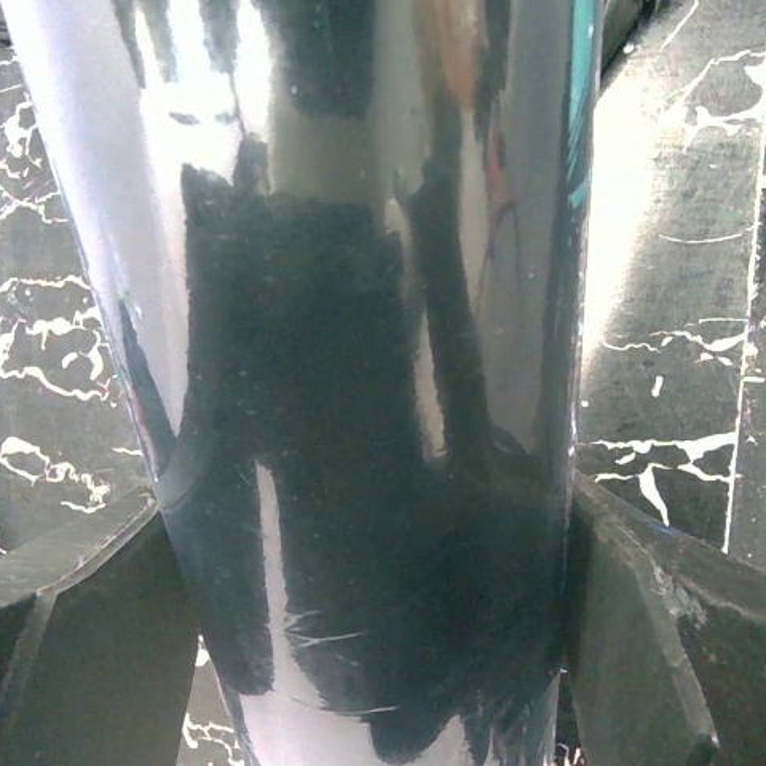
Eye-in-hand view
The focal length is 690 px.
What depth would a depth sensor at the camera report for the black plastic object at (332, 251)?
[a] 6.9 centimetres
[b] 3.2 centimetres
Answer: a
